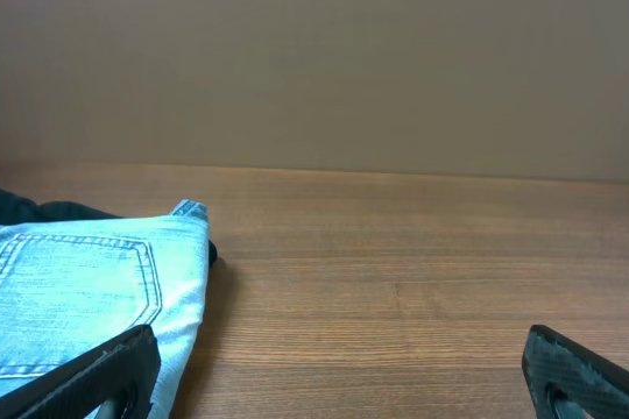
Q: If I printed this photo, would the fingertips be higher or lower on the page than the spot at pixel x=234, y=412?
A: In the photo, the fingertips appear higher than the spot at pixel x=234, y=412.
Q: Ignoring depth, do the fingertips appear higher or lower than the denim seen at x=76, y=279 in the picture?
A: In the picture, the fingertips appear lower than the denim seen at x=76, y=279.
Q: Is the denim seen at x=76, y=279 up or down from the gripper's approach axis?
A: Move down.
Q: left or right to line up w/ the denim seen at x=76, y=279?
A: Left, no doubt.
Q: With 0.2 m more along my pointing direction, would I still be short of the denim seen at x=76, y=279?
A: no
